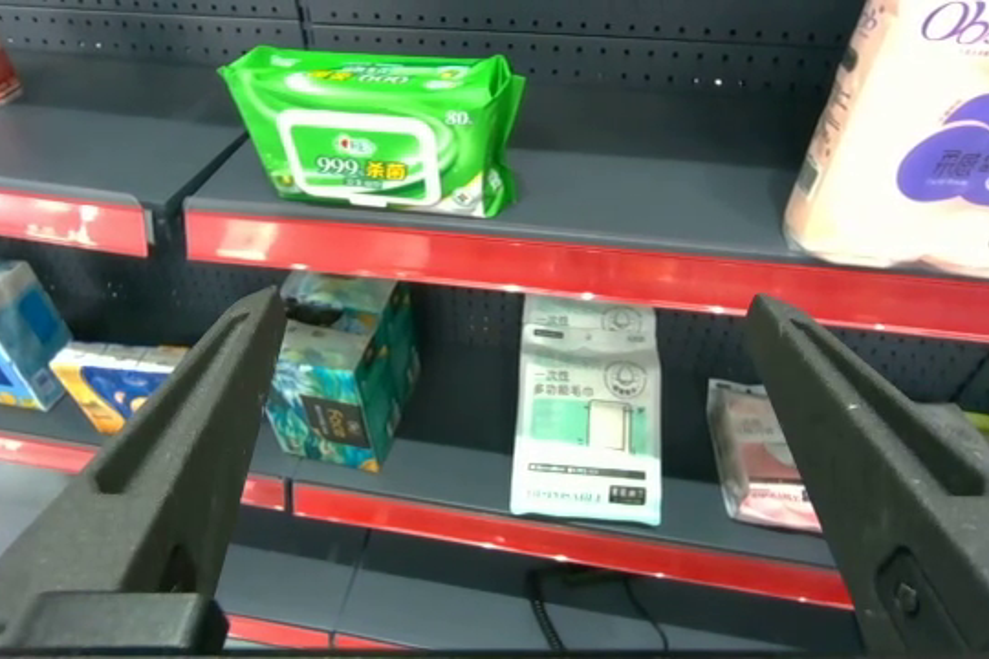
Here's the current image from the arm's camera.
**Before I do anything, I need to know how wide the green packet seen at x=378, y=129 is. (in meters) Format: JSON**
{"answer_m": 0.102}

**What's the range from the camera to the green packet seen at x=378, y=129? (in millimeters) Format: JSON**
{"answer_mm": 392}

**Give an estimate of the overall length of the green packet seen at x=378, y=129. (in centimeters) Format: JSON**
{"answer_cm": 17.9}

